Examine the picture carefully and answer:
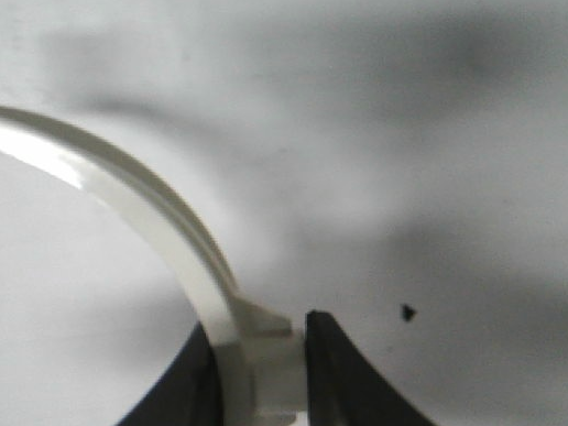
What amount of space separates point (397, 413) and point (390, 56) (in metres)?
0.107

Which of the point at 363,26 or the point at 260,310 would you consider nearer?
the point at 260,310

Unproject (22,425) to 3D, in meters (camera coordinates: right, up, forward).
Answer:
(-0.083, -0.068, 0.171)

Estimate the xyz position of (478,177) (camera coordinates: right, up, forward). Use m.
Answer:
(0.057, 0.010, 0.163)

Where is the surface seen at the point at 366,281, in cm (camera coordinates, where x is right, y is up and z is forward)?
(2.5, -2.1, 16.7)

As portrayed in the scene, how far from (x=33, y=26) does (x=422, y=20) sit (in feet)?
0.353

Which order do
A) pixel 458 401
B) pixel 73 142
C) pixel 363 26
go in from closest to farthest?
pixel 73 142 < pixel 363 26 < pixel 458 401

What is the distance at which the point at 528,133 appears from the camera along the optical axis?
0.161m

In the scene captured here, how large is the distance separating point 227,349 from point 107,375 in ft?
0.293

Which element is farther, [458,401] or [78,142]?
[458,401]

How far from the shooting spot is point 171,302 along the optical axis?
166mm

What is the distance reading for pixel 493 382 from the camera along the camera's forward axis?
0.176 meters

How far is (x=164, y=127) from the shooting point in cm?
15.5

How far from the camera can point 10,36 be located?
14.8cm

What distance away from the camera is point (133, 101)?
6.04 inches

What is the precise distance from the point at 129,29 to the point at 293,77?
0.048 m

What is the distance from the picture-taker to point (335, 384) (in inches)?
3.31

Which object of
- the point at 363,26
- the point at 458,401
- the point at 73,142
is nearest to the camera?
the point at 73,142

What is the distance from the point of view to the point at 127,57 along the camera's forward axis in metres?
0.151

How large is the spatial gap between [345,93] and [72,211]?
0.087 m

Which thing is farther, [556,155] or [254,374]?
[556,155]

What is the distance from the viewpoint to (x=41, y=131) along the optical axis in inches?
3.71

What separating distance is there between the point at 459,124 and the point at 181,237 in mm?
98
